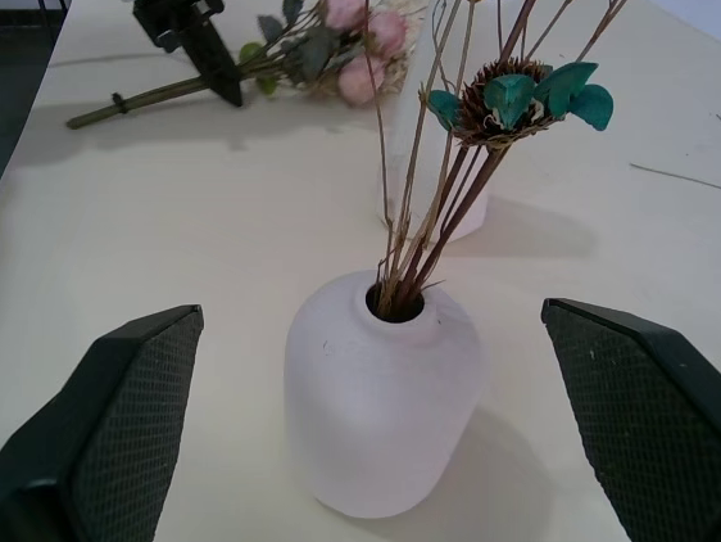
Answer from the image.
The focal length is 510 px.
Roughly how far is point column 232, row 136 from the squat vase at column 384, row 409 in the actual scene?

30.8 cm

how far away is point column 585, row 315 from point column 128, row 516

7.8 cm

depth check: the squat vase at column 384, row 409 vs point column 644, row 415, which is farther

The squat vase at column 384, row 409

